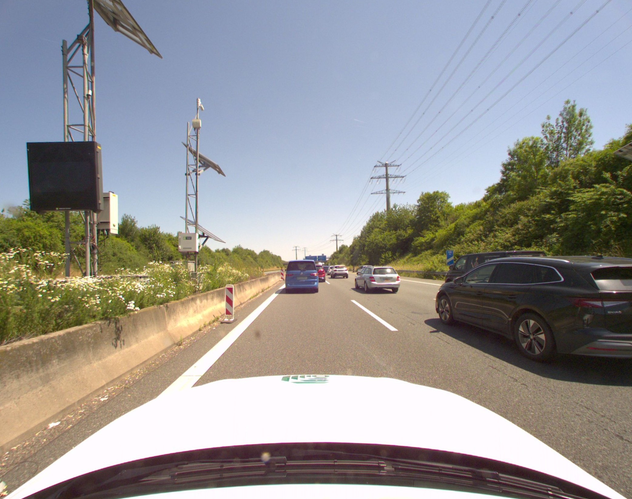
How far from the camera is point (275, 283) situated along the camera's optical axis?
25534mm

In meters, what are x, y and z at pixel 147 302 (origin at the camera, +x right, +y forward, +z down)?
(-3.12, 5.23, 0.96)

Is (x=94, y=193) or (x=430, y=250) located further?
(x=430, y=250)

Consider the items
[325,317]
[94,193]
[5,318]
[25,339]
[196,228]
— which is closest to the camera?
[25,339]

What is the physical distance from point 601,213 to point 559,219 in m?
3.29

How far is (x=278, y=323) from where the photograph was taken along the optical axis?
7748 mm

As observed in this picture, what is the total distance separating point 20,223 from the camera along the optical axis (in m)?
27.8

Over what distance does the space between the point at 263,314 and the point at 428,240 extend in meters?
41.4

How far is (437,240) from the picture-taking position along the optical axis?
42.1 m

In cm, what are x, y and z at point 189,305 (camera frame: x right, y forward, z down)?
(-300, 677, 131)

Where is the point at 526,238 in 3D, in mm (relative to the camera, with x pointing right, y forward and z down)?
(15648, 22927, -786)

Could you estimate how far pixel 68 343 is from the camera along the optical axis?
10.4 feet

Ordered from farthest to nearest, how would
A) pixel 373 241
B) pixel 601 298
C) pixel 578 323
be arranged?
pixel 373 241, pixel 578 323, pixel 601 298

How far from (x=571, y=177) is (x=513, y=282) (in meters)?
22.6

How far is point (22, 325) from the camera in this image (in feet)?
9.91

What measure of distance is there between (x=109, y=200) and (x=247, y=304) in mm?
7101

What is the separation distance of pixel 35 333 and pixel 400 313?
27.1 feet

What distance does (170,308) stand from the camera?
5.78 meters

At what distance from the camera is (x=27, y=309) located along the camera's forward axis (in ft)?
11.2

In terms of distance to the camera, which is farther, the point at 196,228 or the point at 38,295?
the point at 196,228

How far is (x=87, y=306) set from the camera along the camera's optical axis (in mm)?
3681

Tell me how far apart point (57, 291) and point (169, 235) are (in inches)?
2744
